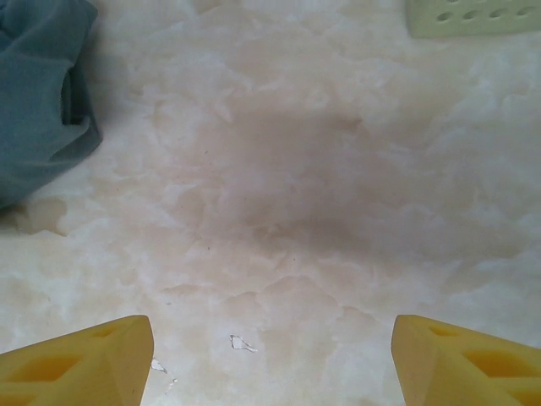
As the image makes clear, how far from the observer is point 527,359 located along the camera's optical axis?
0.07 m

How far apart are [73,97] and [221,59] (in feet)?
0.34

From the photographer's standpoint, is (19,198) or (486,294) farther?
(19,198)

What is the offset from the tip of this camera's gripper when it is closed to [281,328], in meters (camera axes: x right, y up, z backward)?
(0.006, -0.036, -0.101)

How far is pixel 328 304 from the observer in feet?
0.64

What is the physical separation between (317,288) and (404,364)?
0.362 ft

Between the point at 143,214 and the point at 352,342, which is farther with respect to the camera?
the point at 143,214

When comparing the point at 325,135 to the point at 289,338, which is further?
the point at 325,135

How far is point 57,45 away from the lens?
0.19 meters

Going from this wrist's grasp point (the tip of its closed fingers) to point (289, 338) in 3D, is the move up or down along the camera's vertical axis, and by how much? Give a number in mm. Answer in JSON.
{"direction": "down", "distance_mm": 41}

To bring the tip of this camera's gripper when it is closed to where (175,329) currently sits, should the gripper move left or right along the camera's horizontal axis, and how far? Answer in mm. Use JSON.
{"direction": "left", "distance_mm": 58}

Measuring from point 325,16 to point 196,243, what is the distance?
0.591 feet

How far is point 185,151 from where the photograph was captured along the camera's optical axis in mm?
224

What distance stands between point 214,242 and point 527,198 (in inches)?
7.45

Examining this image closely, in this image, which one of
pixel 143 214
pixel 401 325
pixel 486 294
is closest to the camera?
pixel 401 325

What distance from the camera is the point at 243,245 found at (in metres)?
0.21

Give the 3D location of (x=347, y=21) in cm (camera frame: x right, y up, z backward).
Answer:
(5.3, 12.9, -23.0)

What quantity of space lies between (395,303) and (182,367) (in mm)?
130

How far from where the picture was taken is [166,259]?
210 millimetres

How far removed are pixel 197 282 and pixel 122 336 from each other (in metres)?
0.13

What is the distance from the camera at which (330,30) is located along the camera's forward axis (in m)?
0.23

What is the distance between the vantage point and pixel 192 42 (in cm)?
24.0

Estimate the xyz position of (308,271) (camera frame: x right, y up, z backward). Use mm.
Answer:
(22, -38, -199)

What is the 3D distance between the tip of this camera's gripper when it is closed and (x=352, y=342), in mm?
114

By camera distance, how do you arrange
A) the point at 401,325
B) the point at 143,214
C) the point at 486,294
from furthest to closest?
the point at 143,214 > the point at 486,294 > the point at 401,325

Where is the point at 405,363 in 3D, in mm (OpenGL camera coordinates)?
(35, -41, -86)

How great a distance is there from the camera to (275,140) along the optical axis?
218mm
